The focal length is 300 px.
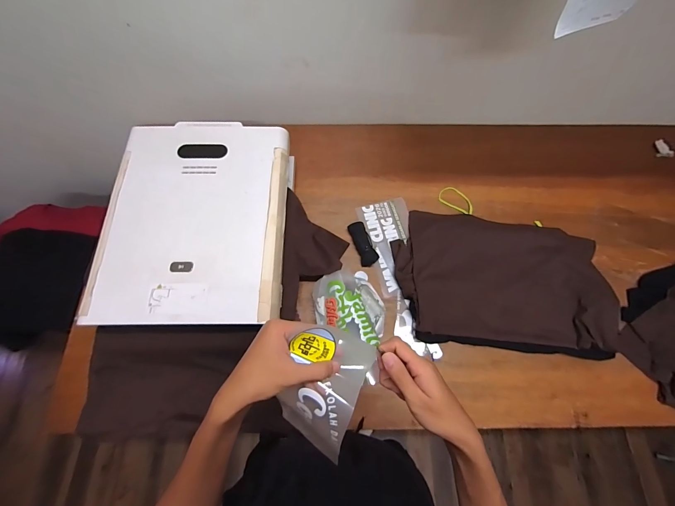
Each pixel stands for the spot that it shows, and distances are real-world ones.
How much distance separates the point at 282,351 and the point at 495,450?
1.54 m

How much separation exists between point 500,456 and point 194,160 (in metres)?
1.72

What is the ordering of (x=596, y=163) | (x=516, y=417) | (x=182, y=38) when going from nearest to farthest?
(x=516, y=417), (x=182, y=38), (x=596, y=163)

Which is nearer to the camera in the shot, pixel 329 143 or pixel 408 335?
pixel 408 335

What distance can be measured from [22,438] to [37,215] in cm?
99.6

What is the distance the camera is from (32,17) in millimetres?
1186

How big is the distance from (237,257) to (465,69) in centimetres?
92.3

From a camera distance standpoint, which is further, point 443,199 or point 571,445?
point 571,445

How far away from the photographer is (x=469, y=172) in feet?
3.29

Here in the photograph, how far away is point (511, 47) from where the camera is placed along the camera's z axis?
3.036ft

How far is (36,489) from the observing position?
1253 millimetres

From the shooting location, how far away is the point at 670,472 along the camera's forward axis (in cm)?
135.6

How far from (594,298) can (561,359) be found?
0.581 ft

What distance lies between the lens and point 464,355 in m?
0.76

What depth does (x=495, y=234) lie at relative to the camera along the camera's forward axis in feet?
2.82

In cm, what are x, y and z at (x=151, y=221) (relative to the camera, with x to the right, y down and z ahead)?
(-42.2, -7.1, 68.1)

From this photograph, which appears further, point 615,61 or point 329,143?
point 615,61

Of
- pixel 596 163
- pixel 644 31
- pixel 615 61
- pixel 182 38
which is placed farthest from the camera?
pixel 615 61

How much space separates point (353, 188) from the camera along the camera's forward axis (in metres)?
0.92

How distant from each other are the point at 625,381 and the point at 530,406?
258 millimetres

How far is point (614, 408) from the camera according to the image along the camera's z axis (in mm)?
727

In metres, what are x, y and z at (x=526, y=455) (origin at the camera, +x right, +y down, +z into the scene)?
(0.885, 0.946, 1.408)

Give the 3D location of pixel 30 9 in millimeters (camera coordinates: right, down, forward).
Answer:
(-1185, -941, 1162)
